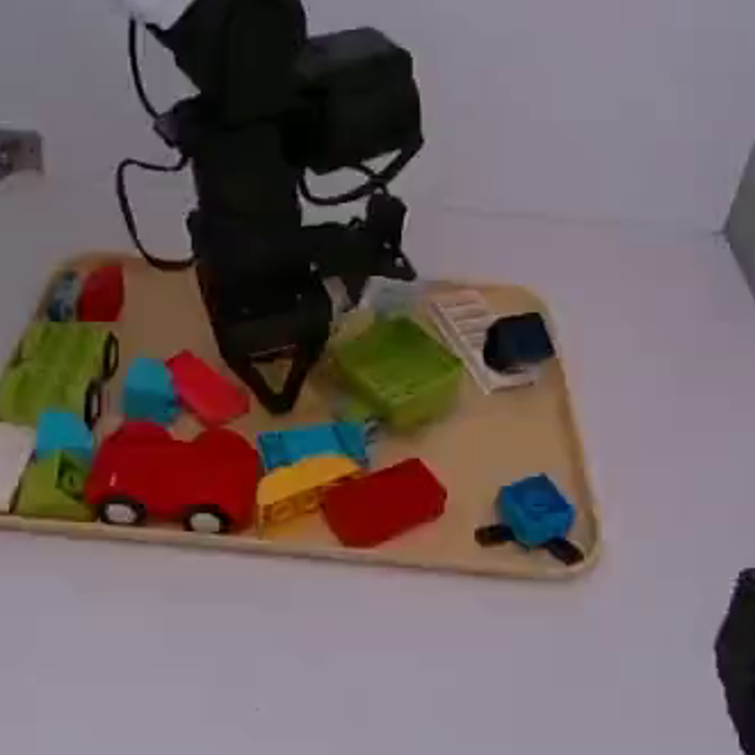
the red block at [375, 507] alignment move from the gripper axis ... right 2 in; down 10 in
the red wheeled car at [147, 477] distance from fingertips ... 17 in
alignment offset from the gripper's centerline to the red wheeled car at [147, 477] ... left 3 in; down 9 in
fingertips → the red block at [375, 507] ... 17 in
